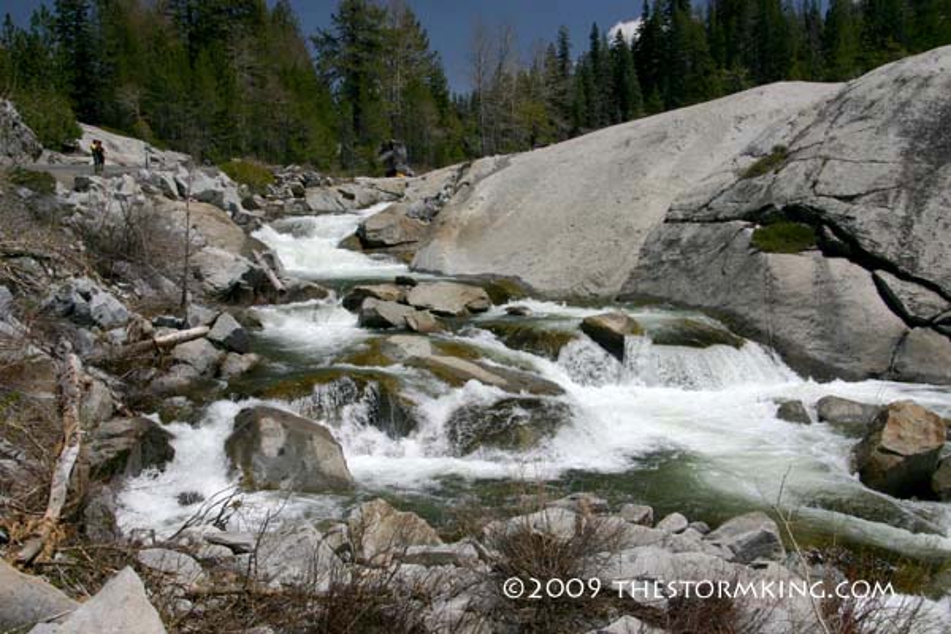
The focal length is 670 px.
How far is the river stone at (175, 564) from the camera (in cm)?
364.6
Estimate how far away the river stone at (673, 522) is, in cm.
618.0
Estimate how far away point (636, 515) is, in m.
6.46
